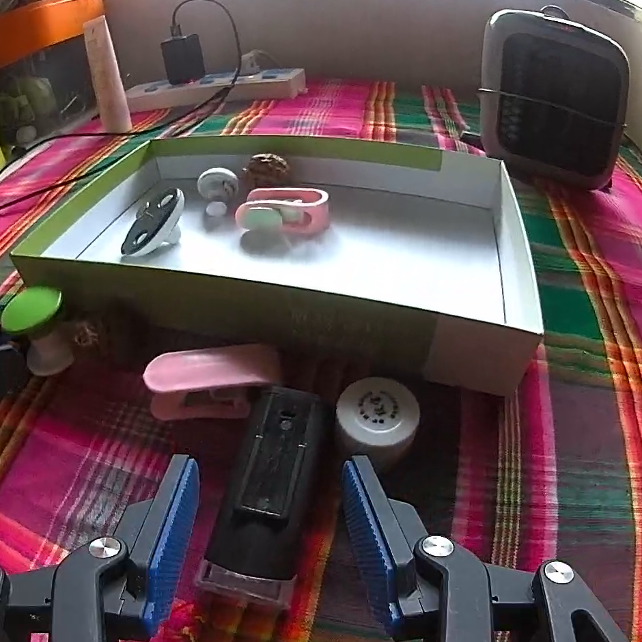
**Question:** If the pink clip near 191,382 were in the middle of the frame, which direction, left or right, would the camera turn to put the white round cap near 377,410 there instead?
**Answer:** Right.

**Question:** Moving a pointer leftward across the image, is the pink clip reached after the white round cap near 377,410?
**Answer:** Yes.

**Question:** Measuring sideways from the shallow cardboard tray near 419,280, which edge of the frame, right or left, could a ruler reach only in the longest distance?
**Answer:** Left.

